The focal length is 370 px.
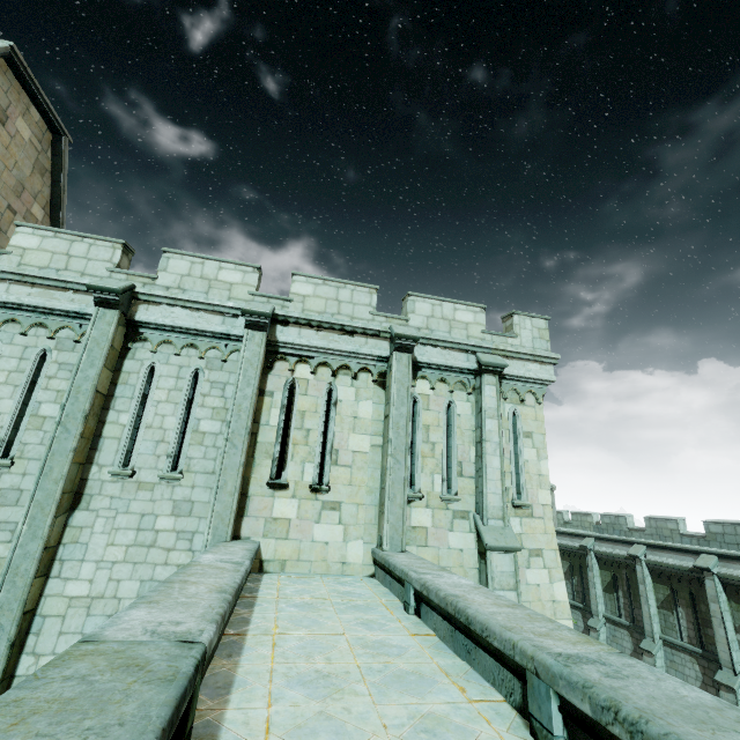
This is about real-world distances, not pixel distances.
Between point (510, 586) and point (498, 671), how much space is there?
553 cm

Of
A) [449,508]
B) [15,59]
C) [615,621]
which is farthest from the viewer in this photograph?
[615,621]

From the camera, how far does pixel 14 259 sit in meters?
8.48

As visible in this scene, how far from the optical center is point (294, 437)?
880cm

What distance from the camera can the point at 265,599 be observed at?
584cm

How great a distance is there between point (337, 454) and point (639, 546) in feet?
70.7

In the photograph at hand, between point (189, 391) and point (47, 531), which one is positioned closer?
point (47, 531)

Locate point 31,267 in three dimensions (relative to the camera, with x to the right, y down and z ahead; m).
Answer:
(-7.77, -2.35, 8.50)

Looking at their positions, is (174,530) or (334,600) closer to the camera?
(334,600)

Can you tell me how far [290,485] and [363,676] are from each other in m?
5.24

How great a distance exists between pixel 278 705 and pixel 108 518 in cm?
644

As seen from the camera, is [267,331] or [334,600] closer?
[334,600]

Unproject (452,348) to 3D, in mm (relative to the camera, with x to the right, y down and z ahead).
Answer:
(2275, -589, 10180)

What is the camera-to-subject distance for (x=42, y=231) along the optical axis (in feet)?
28.9

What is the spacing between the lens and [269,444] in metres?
8.64

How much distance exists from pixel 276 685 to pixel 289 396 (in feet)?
30.8

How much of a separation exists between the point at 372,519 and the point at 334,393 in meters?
3.12

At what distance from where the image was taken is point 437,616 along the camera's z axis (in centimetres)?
483

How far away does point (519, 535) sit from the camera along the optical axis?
919 cm

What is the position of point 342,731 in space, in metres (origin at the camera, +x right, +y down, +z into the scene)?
(-0.20, 2.60, 2.67)

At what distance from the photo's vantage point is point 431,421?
381 inches

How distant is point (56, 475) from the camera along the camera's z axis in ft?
23.3

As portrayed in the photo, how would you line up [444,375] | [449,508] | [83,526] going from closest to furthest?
[83,526] → [449,508] → [444,375]
